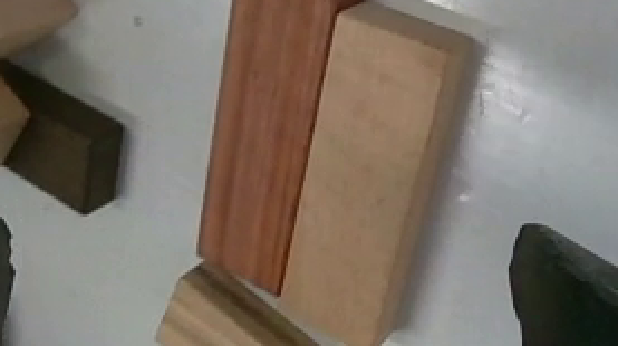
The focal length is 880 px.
Hey, how wide's the tan wood block at (389, 108)? Answer: 3.1 cm
How far from the camera would you say the tan wood block at (389, 108) is? Answer: 20.7 cm
Please report the distance between the lens and the reddish-brown block at (288, 3). Answer: 21.3 cm
how far the reddish-brown block at (288, 3) from the tan wood block at (389, 108) Answer: 3.5 cm
